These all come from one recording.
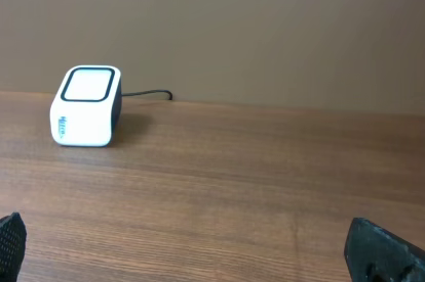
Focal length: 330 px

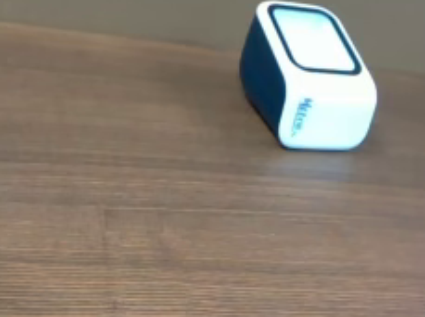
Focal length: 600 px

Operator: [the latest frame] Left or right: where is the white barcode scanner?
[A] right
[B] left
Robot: A
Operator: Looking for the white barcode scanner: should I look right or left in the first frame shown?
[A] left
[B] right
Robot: A
